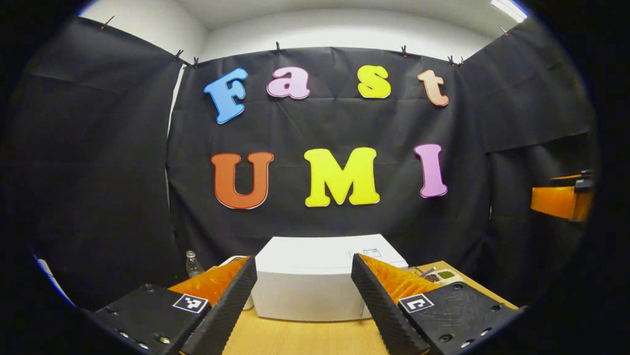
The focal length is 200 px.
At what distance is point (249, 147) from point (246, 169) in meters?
0.114

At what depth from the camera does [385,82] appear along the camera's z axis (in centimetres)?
88.4

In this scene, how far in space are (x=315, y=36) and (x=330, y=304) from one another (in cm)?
165.7

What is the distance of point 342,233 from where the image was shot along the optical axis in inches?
33.58

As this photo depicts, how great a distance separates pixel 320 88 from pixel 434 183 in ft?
2.528

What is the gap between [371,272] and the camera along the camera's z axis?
0.113m

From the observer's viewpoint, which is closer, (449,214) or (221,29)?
(449,214)

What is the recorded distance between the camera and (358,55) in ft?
2.925

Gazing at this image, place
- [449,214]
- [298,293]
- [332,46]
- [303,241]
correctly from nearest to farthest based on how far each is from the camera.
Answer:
[298,293]
[303,241]
[449,214]
[332,46]

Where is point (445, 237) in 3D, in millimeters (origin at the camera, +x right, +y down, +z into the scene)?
(670, 355, 805)

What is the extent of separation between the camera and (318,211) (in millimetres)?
851

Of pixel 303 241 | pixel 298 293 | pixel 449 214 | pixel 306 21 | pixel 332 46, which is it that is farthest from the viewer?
pixel 306 21

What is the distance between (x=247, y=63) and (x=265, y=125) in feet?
1.518

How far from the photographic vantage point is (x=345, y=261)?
1.428 feet

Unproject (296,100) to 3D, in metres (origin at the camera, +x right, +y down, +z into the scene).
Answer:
(-0.086, -0.413, 0.867)

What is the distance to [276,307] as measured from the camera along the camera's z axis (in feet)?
1.307

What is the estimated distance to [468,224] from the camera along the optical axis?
29.45 inches

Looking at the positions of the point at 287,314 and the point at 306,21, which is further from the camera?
the point at 306,21

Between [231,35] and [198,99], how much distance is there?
100.6 centimetres

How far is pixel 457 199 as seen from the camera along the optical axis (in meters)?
0.794

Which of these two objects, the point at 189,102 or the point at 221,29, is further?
the point at 221,29

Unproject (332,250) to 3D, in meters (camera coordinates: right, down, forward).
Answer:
(0.051, 0.232, 0.514)

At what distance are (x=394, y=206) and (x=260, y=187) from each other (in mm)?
614
